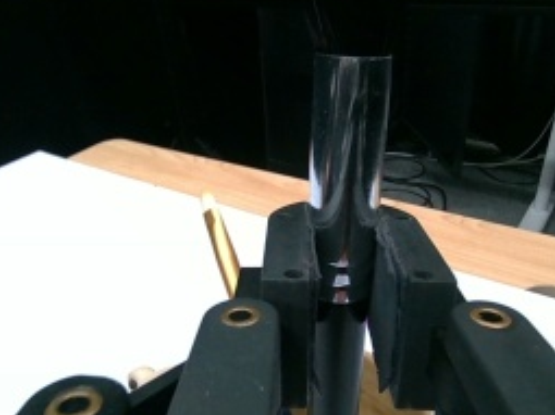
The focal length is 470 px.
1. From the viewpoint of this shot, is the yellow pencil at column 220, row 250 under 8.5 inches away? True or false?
true
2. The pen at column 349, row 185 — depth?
3.5 inches
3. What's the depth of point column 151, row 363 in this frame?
10.4 inches
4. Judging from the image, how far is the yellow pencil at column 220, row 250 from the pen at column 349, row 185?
3.3 inches
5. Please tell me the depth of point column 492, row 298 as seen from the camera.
10.9 inches
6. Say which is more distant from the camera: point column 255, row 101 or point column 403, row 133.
point column 403, row 133
